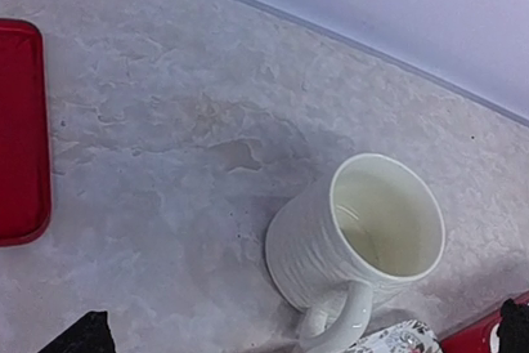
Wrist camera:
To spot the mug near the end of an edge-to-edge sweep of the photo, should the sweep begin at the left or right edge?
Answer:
left
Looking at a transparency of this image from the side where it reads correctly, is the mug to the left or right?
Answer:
right
